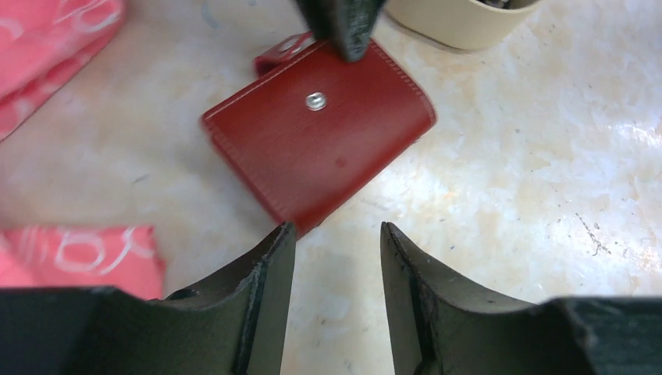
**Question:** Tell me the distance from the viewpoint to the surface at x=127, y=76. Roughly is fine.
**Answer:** 18 cm.

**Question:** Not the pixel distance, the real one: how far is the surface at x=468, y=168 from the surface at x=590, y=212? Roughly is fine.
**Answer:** 9 cm.

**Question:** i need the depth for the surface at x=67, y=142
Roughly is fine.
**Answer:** 17 cm.

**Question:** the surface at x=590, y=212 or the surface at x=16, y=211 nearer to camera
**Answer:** The surface at x=16, y=211.

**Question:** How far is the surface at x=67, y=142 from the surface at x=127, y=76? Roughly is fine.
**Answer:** 5 cm.

